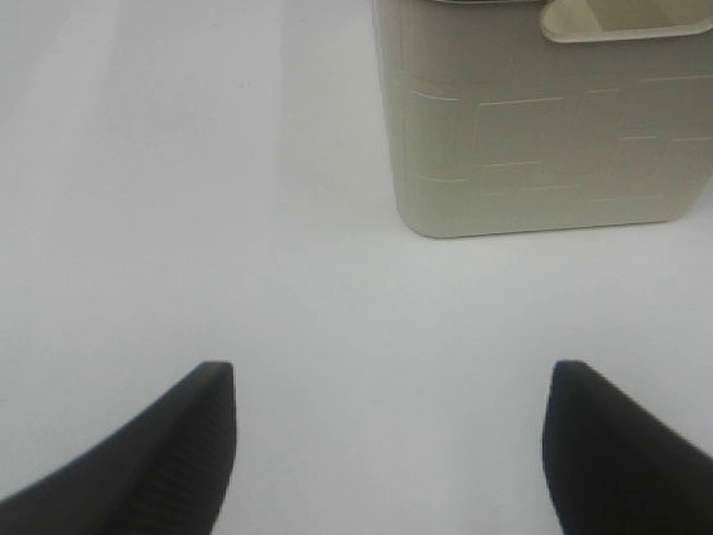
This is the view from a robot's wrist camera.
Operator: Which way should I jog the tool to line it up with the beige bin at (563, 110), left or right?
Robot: right
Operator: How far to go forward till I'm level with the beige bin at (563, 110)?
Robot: 252 millimetres
